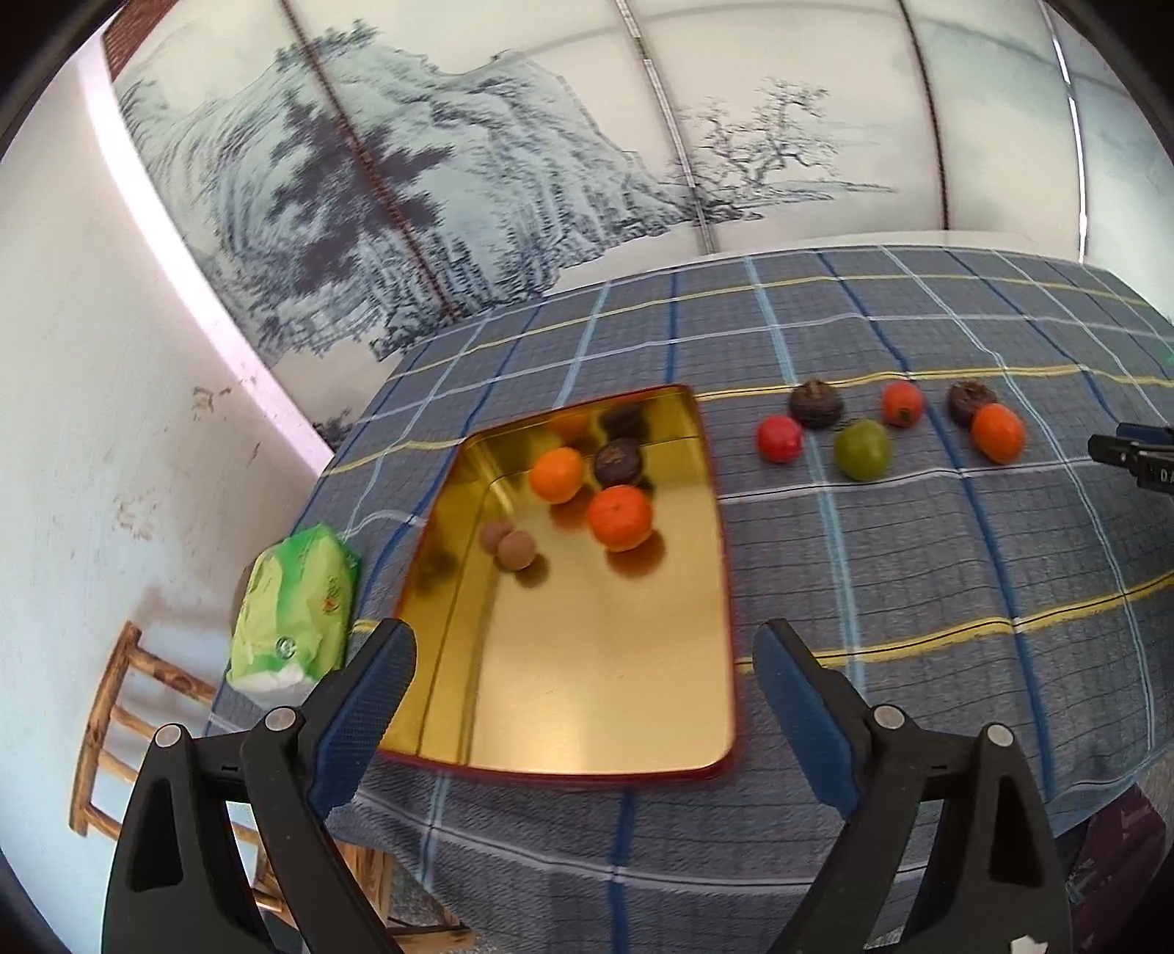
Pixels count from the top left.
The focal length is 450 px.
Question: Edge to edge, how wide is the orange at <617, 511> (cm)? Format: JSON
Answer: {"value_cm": 3.7}

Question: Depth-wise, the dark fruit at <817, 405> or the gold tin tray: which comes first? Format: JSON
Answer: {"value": "gold tin tray"}

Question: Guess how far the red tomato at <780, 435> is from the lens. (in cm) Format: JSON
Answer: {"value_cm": 26.3}

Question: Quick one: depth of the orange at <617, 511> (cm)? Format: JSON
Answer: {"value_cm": 25.7}

